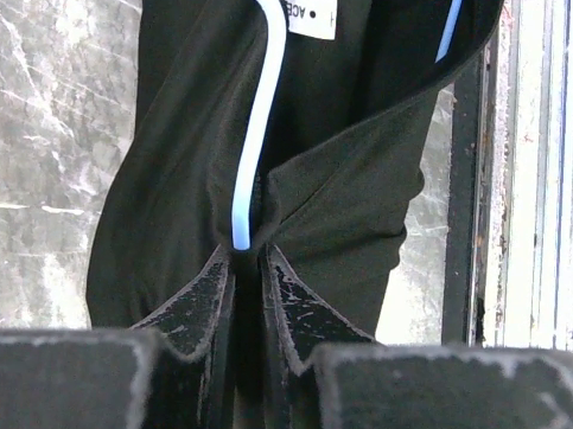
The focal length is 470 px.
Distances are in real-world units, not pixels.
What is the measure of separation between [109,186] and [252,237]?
9.88 inches

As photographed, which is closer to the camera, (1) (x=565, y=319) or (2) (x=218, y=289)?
(2) (x=218, y=289)

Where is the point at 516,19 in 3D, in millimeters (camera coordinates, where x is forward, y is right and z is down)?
(398, 195, -166)

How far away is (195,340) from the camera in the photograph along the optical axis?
0.07 m

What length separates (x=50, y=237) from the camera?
341mm

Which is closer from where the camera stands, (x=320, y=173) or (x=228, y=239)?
(x=228, y=239)

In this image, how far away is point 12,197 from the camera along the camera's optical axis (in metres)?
0.34

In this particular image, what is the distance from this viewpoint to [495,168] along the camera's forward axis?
39.4 centimetres

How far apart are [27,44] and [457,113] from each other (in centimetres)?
35.2

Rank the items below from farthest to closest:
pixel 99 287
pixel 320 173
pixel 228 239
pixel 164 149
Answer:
pixel 99 287 → pixel 164 149 → pixel 320 173 → pixel 228 239

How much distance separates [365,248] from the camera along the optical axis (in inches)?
7.07

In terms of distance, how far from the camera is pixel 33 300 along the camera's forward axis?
1.110ft

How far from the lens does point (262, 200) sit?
140 mm

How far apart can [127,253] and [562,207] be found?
35.0 cm

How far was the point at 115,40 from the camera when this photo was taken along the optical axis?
0.35 m

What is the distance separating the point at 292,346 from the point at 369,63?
16.1 centimetres

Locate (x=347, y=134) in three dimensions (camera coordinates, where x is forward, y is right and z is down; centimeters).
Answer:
(15.3, 2.0, -2.6)

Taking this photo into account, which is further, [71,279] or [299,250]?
[71,279]

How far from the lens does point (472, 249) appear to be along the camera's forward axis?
39.9 centimetres

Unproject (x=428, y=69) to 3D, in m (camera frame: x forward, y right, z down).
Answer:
(0.187, 0.057, -0.058)

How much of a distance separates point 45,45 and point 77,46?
2.4cm

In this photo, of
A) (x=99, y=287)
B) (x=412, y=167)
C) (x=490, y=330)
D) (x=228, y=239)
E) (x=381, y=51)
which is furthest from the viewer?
(x=490, y=330)

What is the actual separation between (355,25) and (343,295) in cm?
10.4
